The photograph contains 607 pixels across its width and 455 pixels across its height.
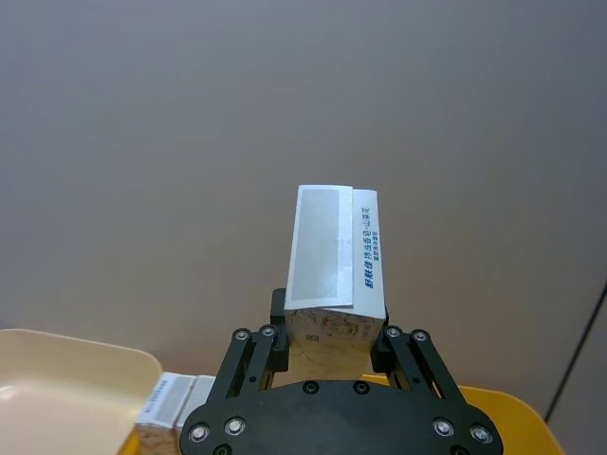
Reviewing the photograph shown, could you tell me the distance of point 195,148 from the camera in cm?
33.0

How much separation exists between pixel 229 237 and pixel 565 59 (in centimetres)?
30.4

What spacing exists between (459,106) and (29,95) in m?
0.372

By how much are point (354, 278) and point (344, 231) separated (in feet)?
0.065

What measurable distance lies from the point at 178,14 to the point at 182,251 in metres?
0.211

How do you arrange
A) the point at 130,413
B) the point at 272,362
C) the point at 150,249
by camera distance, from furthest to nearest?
the point at 130,413, the point at 150,249, the point at 272,362

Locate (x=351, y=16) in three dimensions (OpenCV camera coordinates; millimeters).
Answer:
(34, -156, 273)

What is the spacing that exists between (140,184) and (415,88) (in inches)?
10.17

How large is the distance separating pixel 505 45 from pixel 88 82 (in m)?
0.337

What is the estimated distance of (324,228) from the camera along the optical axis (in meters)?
0.150

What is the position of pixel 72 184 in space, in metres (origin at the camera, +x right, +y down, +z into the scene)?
(-0.229, -0.042, 0.363)

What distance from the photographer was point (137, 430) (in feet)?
1.074

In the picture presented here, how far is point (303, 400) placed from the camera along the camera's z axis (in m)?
0.113

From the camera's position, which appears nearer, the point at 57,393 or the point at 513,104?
the point at 513,104

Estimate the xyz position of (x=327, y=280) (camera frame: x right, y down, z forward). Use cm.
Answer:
(0.8, 2.0, 14.0)

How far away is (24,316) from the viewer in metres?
0.446

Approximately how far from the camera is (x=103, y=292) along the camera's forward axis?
1.349ft

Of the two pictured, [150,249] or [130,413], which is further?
[130,413]

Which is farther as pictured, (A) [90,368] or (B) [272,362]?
(A) [90,368]

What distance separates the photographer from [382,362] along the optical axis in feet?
0.487

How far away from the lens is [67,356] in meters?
0.447

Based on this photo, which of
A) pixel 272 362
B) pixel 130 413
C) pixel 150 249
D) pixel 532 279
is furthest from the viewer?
pixel 130 413

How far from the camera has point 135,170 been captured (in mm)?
347
